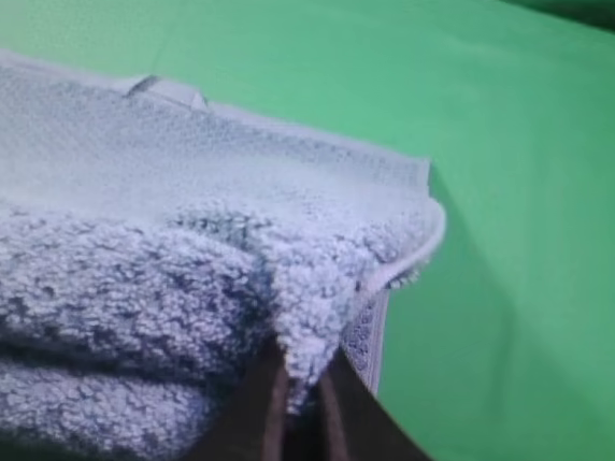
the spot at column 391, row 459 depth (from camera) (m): 0.075
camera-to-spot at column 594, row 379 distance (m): 0.346
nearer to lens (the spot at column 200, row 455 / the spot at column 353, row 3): spot at column 200, row 455
